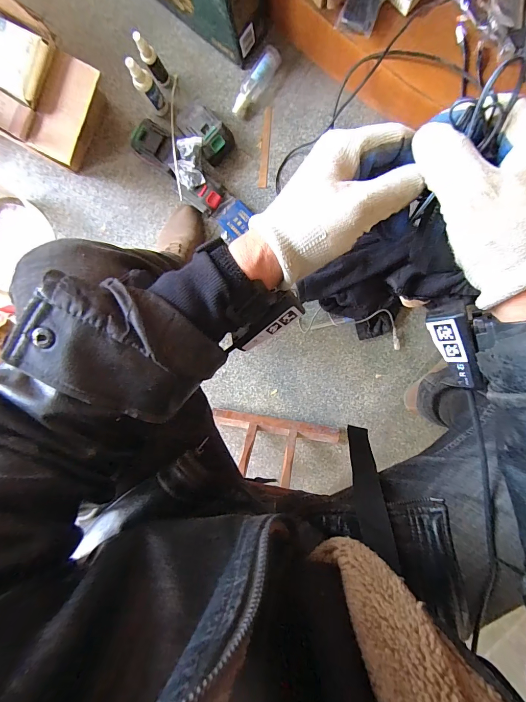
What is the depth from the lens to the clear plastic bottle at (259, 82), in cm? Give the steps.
Opposite edges: (278, 50), (234, 115)
Real size across the line of sight ≈ 16.3 cm
Size in the image = √((278 − 234)² + (115 − 50)²) = 78 px
Focal length ≈ 330 px
Depth = focal length × real size ÷ size in the image = 330 × 16.3 ÷ 78 = 69.0 cm
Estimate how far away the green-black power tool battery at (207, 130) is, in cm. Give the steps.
Opposite edges: (183, 108), (228, 155)
Real size across the line of sight ≈ 13.5 cm
Size in the image = √((228 − 183)² + (155 − 108)²) = 65 px
Depth = focal length × real size ÷ size in the image = 330 × 13.5 ÷ 65 = 68.5 cm
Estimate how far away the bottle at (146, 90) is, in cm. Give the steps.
Opposite edges: (124, 59), (167, 111)
Real size across the line of sight ≈ 13.3 cm
Size in the image = √((167 − 124)² + (111 − 59)²) = 67 px
Depth = focal length × real size ÷ size in the image = 330 × 13.3 ÷ 67 = 65.5 cm
